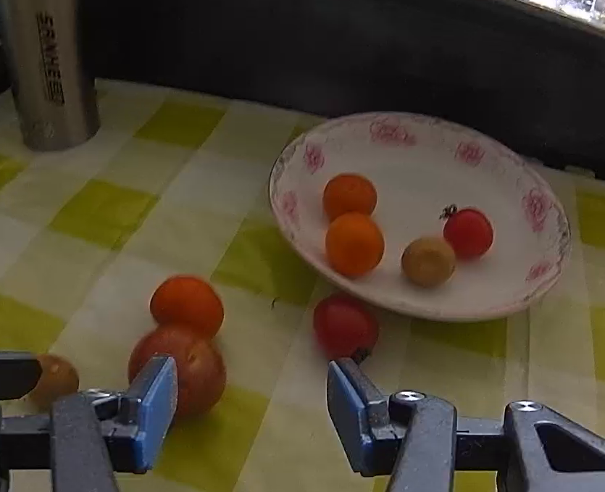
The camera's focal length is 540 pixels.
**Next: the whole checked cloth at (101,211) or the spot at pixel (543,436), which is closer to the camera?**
The spot at pixel (543,436).

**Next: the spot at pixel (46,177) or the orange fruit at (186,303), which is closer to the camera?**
The orange fruit at (186,303).

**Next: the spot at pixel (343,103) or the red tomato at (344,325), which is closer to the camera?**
The red tomato at (344,325).

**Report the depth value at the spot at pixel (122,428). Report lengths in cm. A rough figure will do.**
~10 centimeters.

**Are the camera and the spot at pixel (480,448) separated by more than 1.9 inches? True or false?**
True.

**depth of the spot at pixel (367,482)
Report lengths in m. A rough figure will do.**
~0.22 meters.

